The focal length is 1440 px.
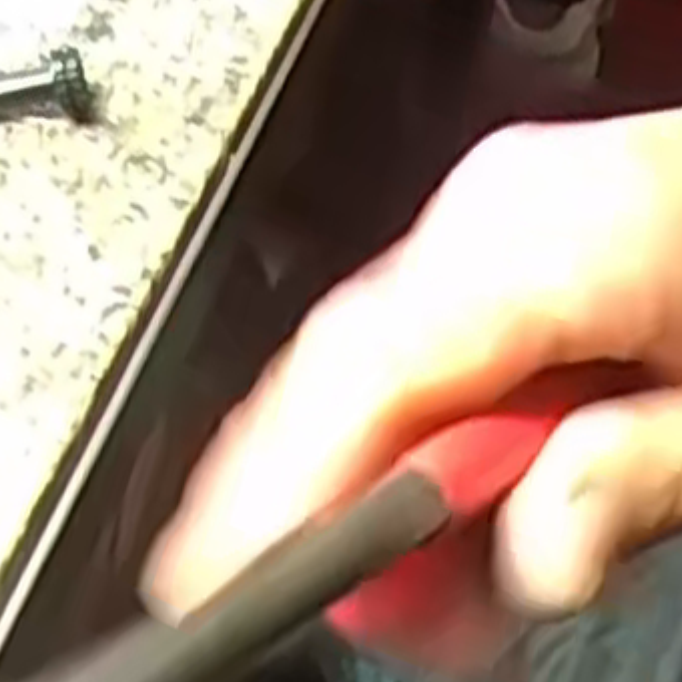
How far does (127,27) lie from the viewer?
16.68 inches

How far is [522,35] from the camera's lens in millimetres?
1194

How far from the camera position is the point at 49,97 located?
39.1 cm

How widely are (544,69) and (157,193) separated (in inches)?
34.61

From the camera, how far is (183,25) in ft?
1.394

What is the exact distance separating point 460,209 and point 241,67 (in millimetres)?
221

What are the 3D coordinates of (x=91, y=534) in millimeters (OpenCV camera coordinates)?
(-61, 47, 354)

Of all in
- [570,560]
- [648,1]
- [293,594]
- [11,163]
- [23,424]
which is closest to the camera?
[293,594]

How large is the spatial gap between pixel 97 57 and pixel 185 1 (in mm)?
36

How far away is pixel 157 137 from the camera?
40.0cm

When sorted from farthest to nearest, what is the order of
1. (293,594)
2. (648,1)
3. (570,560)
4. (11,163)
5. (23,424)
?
1. (648,1)
2. (11,163)
3. (23,424)
4. (570,560)
5. (293,594)

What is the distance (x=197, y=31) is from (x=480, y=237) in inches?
9.39

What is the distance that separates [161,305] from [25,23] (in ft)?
0.339

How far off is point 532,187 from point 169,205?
197 mm

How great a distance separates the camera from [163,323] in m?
0.374

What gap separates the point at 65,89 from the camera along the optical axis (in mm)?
389

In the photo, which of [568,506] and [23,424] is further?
[23,424]

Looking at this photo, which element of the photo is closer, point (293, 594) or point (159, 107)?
point (293, 594)

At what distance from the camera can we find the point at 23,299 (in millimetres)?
366

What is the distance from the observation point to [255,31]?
0.425 metres

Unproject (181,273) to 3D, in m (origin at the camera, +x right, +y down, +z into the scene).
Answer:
(-0.042, -0.018, 0.378)

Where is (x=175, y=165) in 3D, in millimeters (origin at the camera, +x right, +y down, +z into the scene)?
(-46, -48, 394)

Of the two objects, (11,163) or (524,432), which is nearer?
(524,432)
